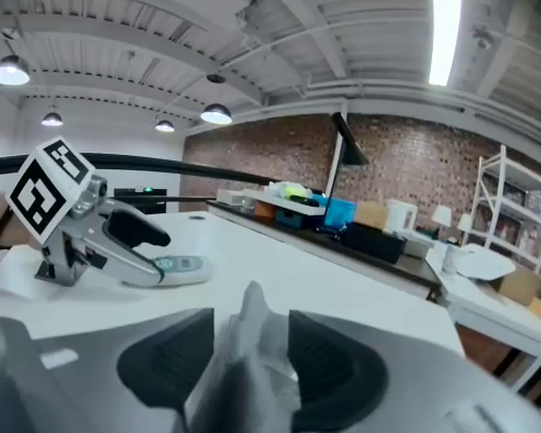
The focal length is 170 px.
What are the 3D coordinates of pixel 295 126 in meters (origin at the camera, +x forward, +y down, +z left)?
(3.131, -1.786, -0.519)

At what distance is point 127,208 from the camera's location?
180mm

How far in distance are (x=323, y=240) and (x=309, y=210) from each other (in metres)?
0.126

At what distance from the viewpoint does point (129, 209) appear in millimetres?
183

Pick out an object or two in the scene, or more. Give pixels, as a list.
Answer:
- cloth (246, 380)

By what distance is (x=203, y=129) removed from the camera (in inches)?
182.45

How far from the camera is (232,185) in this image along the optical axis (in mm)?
4065

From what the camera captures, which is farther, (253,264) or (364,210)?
(364,210)

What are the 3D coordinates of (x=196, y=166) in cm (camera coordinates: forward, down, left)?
(97.0, -32.8, 46.5)

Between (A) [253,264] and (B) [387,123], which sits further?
(B) [387,123]

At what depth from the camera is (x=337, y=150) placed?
8.426ft

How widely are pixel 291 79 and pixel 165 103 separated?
3.176 meters

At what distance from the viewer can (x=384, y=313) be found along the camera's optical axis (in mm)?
215

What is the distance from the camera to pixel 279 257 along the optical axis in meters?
0.357

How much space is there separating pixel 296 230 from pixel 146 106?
5.981 metres

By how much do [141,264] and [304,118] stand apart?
358.3 centimetres

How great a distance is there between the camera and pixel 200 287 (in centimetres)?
20.5
